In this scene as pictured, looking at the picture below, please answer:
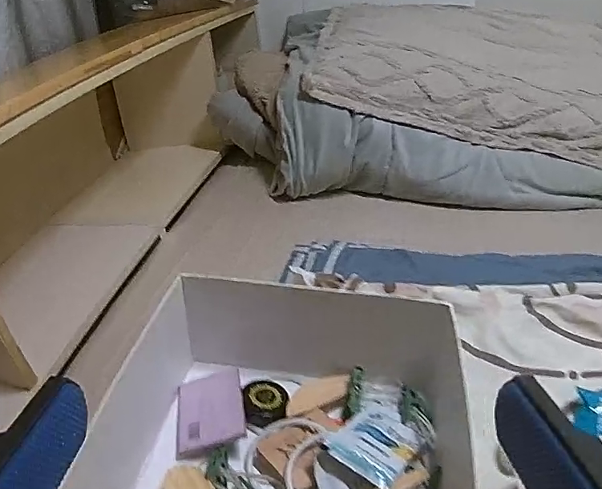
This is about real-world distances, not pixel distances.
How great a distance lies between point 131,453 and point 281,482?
129 mm

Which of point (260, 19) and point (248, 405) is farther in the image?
point (260, 19)

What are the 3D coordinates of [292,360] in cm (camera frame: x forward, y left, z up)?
(49.9, 0.8, -11.9)

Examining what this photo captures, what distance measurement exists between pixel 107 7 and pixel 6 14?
1.198ft

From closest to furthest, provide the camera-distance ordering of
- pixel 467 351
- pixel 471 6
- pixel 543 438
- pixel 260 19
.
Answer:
1. pixel 543 438
2. pixel 467 351
3. pixel 471 6
4. pixel 260 19

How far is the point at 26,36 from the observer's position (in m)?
0.791

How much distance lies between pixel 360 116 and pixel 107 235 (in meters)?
0.465

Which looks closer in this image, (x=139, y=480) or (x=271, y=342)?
(x=139, y=480)

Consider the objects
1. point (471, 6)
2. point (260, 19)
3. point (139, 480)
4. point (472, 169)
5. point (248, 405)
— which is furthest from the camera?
point (260, 19)

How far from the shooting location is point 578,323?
1.742ft

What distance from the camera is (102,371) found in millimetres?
536

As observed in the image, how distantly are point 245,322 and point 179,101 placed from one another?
664 mm

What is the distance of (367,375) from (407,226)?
352 mm

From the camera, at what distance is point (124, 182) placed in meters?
0.926

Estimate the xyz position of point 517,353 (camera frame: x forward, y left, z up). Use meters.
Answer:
(0.520, -0.249, -0.125)

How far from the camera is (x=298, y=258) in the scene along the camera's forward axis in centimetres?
71.1

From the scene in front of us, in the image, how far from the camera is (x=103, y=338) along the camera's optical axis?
583mm

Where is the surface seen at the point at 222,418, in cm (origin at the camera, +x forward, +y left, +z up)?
(42.6, 7.1, -15.9)

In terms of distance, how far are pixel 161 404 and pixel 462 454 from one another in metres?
0.276

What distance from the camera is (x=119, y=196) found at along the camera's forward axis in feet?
2.868

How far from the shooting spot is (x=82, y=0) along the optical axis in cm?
91.9

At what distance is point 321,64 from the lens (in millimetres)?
861

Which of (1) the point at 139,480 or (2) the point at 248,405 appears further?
(2) the point at 248,405
